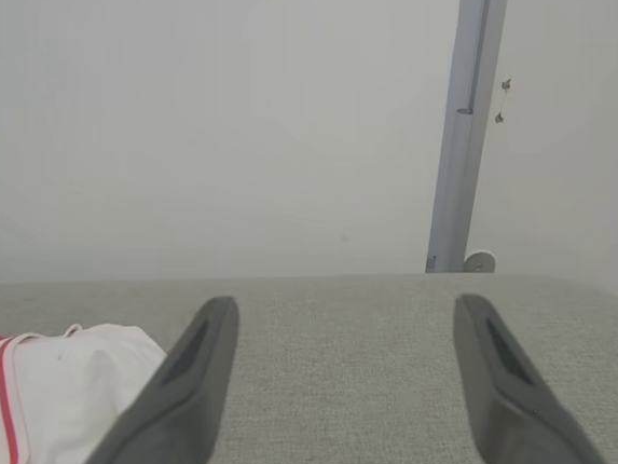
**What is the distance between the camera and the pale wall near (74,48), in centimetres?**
49.9 centimetres

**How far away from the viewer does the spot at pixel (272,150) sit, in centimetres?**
56.9 centimetres

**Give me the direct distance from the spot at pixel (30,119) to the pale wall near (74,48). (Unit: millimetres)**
86 millimetres

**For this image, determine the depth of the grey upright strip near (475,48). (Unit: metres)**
0.546 metres

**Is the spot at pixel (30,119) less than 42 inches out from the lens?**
yes

